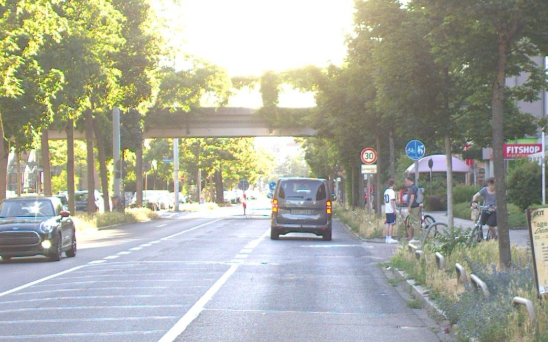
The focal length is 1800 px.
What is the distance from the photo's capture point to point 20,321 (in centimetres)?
2017

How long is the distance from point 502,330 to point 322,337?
2.83 m

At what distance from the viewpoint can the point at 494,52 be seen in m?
24.8

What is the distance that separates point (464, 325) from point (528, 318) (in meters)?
3.62

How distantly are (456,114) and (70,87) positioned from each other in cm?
3051

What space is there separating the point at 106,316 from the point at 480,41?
713 centimetres

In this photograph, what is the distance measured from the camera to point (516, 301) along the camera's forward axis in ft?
54.4

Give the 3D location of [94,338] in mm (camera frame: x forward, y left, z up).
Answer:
(18268, 1820, -1691)

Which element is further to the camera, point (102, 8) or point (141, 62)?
point (141, 62)

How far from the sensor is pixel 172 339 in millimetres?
18438

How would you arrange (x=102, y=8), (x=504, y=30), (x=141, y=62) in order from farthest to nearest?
(x=141, y=62) → (x=102, y=8) → (x=504, y=30)

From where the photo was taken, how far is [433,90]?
104 ft

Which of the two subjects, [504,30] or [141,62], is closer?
[504,30]

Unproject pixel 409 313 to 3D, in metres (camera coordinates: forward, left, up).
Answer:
(23.23, -1.76, -1.84)

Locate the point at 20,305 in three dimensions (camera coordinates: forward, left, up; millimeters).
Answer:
(23908, 3354, -1768)

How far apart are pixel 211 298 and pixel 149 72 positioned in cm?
4800

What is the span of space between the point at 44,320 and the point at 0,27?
36.5 metres

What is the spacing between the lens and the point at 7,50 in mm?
48033

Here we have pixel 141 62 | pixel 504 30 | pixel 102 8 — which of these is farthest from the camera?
pixel 141 62

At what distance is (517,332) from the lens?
1653 cm

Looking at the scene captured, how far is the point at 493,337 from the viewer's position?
16590 mm

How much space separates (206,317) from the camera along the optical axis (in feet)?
71.4
